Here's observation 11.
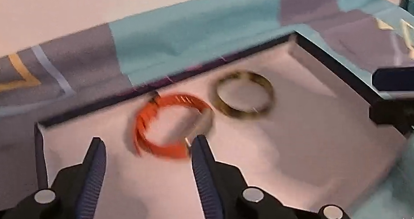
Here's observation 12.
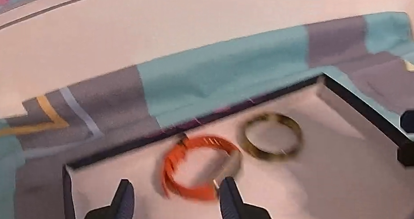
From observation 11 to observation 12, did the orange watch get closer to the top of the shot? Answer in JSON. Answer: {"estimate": "no"}
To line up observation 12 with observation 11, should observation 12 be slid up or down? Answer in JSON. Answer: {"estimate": "up"}
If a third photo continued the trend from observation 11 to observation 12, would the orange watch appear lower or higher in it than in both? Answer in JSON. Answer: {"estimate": "lower"}
